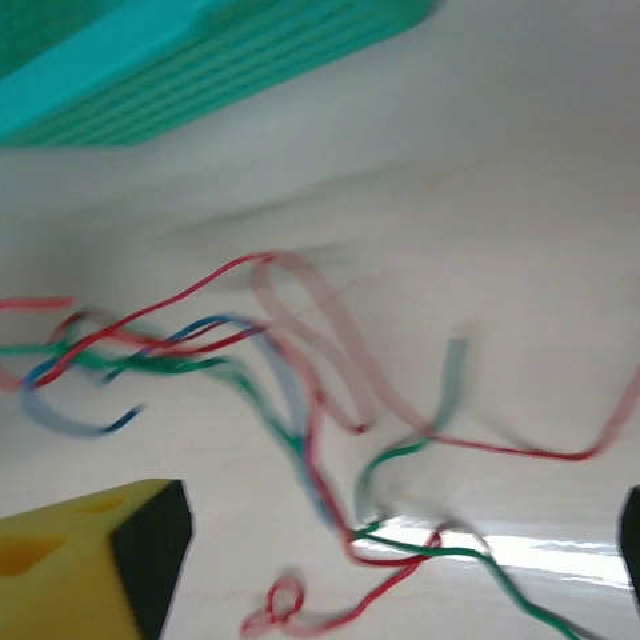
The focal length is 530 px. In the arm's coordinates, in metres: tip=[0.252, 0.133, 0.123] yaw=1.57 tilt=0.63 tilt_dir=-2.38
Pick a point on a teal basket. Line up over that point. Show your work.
Teal basket: at (70, 72)
Spot straight below the gripper: (539, 405)
Gap right in the image ≈ -0.108 m
Gap up in the image ≈ 0.102 m
Image right, in the arm's axes = (cos(yaw), sin(yaw)) = (cos(1.57), sin(1.57)) = (0.001, 1.000)
Image up, in the arm's axes = (-sin(yaw), cos(yaw)) = (-1.000, 0.001)
Move = gap right · image right + gap up · image up = -0.108 · (0.001, 1.000) + 0.102 · (-1.000, 0.001) = (-0.102, -0.108) m
Target = tip + move = (0.252, 0.133) + (-0.102, -0.108) = (0.150, 0.025) m
Distance to move = √((-0.102)² + (-0.108)²) = 0.149 m
Lined up before the move (within 0.02 m)? 0.149 ≥ 0.02, so no
